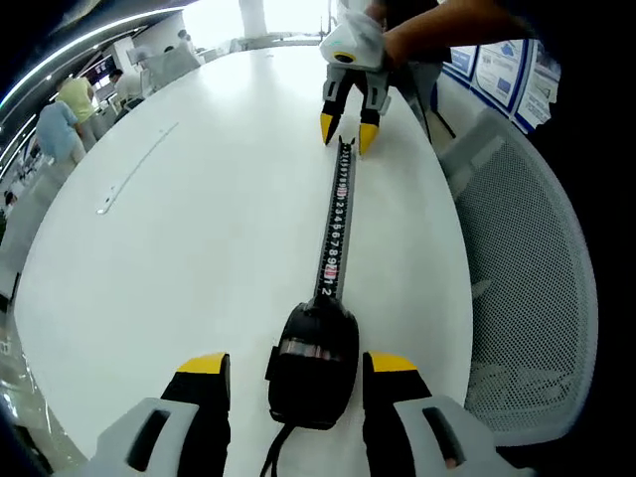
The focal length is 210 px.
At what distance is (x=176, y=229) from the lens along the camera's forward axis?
240 mm

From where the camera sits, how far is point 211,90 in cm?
53.2

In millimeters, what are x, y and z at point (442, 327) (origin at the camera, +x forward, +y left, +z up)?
(168, -128, -76)

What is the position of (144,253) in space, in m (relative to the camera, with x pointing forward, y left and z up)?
(0.226, 0.232, -0.005)

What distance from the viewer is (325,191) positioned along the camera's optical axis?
0.251 m

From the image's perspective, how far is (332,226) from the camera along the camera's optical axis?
8.87 inches

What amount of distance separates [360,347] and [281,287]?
92mm

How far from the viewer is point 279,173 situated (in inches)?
10.63

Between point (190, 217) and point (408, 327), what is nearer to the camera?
point (408, 327)

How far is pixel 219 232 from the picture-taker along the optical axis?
23.2 centimetres

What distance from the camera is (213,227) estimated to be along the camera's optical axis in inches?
9.29

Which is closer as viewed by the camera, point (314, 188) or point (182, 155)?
point (314, 188)

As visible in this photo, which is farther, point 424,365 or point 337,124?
point 337,124

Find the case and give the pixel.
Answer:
(312,360)

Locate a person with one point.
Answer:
(62, 108)

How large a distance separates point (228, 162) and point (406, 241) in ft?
0.919

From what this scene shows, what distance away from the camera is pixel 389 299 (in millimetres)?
186

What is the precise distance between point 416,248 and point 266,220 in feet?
0.558

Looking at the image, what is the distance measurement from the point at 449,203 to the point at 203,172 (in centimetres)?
36.8
